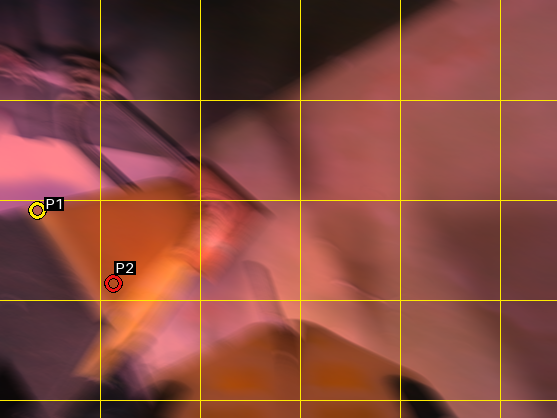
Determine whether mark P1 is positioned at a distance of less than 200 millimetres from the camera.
yes

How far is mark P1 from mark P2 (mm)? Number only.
26

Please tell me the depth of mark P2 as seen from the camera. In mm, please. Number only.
86

